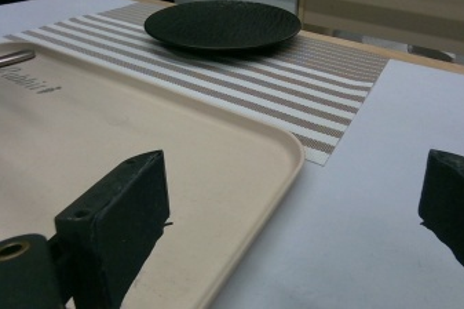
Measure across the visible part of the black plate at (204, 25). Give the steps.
Physical size ≈ 20.2 cm
Edge pixels: (145, 25), (300, 25)
Size in pixels = 300 − 145 = 155 px
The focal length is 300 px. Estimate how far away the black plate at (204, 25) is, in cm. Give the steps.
Depth = focal length × physical size ÷ size in pixels = 300 × 20.2 ÷ 155 = 39.1 cm
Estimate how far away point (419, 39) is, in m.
1.270
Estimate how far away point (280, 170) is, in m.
0.208
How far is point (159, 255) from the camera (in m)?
0.153
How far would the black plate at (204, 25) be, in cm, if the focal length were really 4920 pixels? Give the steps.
Depth = focal length × physical size ÷ size in pixels = 4920 × 20.2 ÷ 155 = 641.2 cm
